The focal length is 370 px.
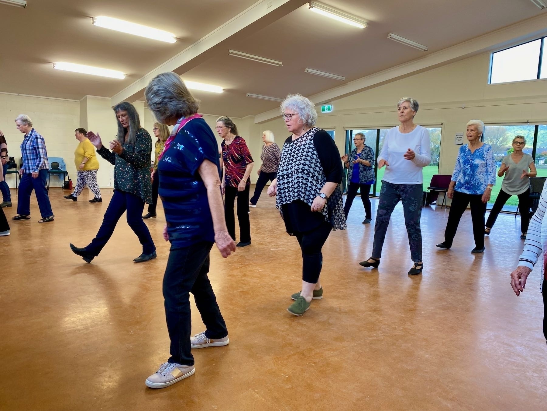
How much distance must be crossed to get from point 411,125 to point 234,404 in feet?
9.46

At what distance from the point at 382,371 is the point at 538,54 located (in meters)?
9.96

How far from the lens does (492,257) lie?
432cm

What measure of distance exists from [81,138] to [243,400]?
7696 mm

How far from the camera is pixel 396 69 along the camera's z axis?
32.8ft

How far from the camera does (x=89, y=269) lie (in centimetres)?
338

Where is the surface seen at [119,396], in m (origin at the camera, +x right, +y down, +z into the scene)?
(-0.67, 0.83, 1.61)

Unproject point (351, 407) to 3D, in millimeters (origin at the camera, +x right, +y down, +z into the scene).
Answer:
(333, 865, 1575)

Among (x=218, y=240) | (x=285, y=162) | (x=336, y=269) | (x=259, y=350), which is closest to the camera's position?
(x=218, y=240)

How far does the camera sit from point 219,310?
2164mm

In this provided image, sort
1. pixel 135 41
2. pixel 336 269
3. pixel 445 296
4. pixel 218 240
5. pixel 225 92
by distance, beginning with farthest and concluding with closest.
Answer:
pixel 225 92 → pixel 135 41 → pixel 336 269 → pixel 445 296 → pixel 218 240

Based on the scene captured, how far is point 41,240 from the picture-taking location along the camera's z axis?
14.3 feet

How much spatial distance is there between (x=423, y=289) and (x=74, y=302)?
2727 mm

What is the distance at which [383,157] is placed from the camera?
11.8 ft

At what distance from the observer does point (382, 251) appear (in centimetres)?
436

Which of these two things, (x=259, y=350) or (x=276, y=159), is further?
(x=276, y=159)

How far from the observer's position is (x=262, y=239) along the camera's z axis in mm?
4828

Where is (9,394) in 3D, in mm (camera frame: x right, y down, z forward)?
(-1147, 818, 1598)

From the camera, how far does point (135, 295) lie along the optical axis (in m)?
2.75

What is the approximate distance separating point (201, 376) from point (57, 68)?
915 cm

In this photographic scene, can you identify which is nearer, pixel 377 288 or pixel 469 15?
pixel 377 288

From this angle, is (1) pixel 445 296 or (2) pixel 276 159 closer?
(1) pixel 445 296

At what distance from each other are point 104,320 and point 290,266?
1.82 metres
